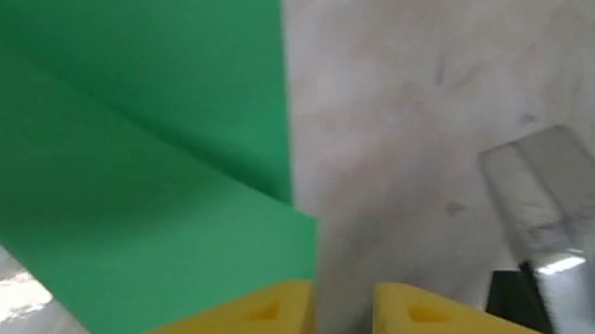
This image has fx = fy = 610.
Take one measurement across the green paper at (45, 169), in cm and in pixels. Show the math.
Real size ≈ 3.0 cm
Edge pixels: (1, 241), (92, 95)
Size in pixels = sqrt((92 - 1)^2 + (241 - 95)^2) = 172 px
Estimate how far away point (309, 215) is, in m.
0.165
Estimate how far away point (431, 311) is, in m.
0.080
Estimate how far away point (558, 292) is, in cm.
10.9
